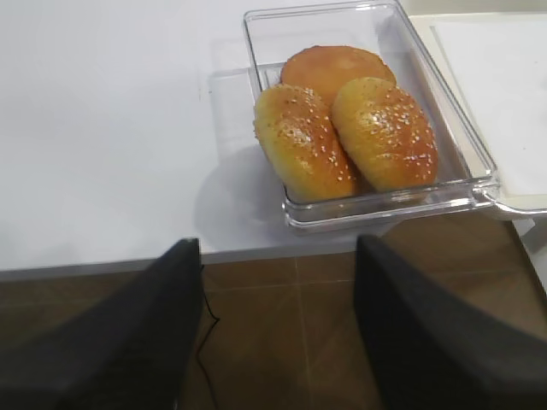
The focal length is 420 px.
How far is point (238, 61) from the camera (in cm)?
38.9
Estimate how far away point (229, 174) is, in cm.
31.7
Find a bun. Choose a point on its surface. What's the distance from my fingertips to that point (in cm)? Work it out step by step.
Where the fingertips would meet: pixel (278, 282), depth ≈ 12.1 cm
Bun: pixel (382, 125), depth ≈ 25.7 cm
Ahead = object depth - fingertip depth = 25.7 - 12.1 = 13.6 cm
Right of the fingertips ≈ 6.5 cm
Down from the fingertips ≈ -6.5 cm
Straight-line distance = √(ahead² + right² + down²) = √(13.6² + 6.5² + (-6.5)²) = 16.4 cm
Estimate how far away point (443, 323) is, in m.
0.073
